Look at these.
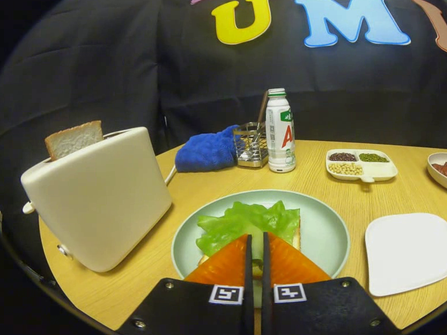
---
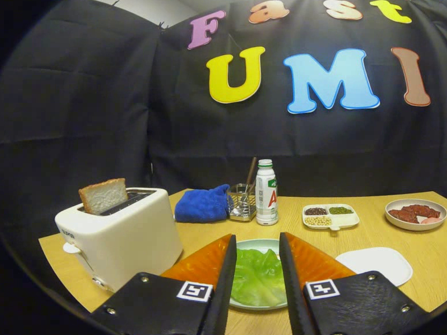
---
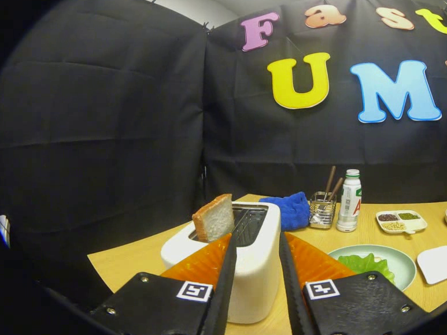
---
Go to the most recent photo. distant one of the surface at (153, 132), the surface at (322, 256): the surface at (153, 132)
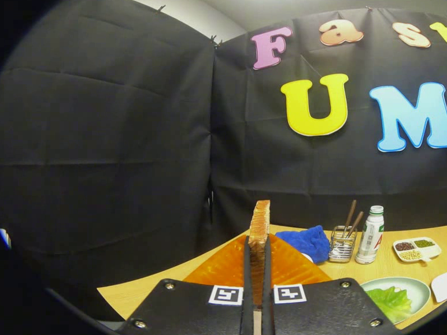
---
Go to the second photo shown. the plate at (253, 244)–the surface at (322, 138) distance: 50.4cm
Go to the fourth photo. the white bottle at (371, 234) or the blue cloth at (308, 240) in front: the white bottle
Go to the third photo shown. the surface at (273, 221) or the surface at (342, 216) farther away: the surface at (342, 216)
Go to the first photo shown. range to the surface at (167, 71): 93.5cm
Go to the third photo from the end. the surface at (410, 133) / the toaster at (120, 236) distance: 88.4cm
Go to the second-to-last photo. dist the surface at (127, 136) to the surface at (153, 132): 15.9cm
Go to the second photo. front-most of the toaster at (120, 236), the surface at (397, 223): the toaster at (120, 236)
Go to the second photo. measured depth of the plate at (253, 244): 37.6cm
